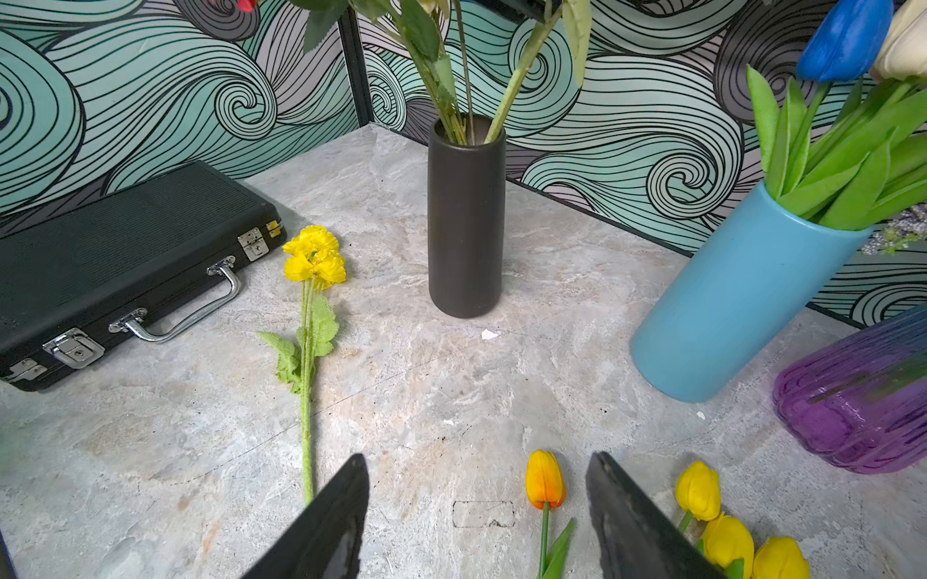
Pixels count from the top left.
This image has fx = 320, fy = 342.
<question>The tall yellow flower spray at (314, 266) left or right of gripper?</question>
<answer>left</answer>
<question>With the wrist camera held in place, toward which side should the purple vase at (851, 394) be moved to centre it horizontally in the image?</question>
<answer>left</answer>
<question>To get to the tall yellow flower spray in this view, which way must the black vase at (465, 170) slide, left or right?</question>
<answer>left</answer>
